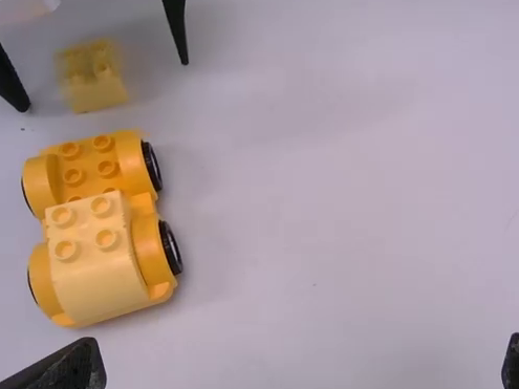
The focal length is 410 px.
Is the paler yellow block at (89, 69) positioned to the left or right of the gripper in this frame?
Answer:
Left
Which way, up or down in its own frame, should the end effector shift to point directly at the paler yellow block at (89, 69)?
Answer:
Up
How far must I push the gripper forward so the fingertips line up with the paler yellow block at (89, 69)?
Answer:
Around 17.6 cm
